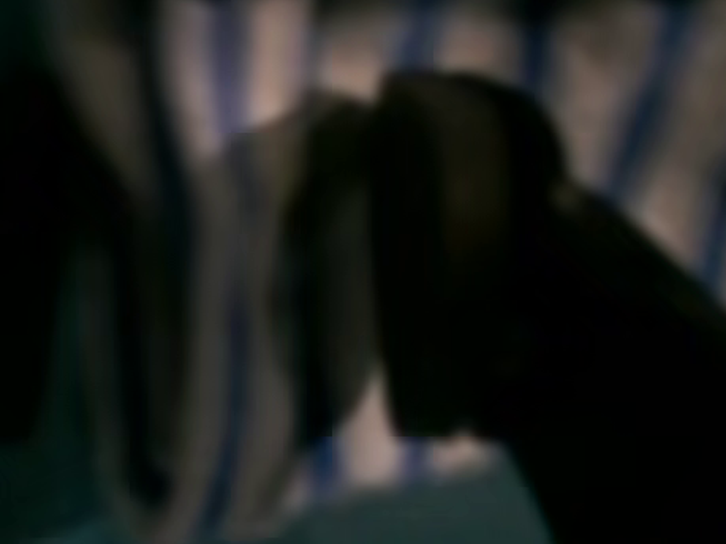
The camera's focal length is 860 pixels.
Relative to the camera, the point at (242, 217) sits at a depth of ten centimetres.
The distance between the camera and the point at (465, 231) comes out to eight centimetres.
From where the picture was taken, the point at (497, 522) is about fifteen centimetres away.
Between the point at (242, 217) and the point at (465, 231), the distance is three centimetres.
